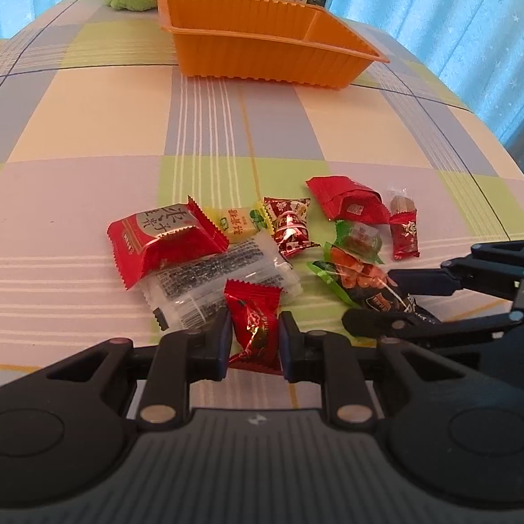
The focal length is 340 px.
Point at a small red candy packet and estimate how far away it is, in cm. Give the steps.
Pixel: (254, 328)
Endpoints: (252, 284), (253, 371)
Size in the image = sqrt((253 - 252)**2 + (371 - 284)**2) = 87 px
Actual size ~ 4.0 cm
Depth = focal length * actual size / size in the image = 340 * 4.0 / 87 = 15.6 cm
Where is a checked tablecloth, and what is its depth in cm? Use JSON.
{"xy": [86, 123], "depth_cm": 27.0}
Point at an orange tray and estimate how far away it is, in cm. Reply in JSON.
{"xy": [266, 49], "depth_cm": 31.3}
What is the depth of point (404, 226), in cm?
24.3
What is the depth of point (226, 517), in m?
0.035
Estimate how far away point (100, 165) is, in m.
0.244
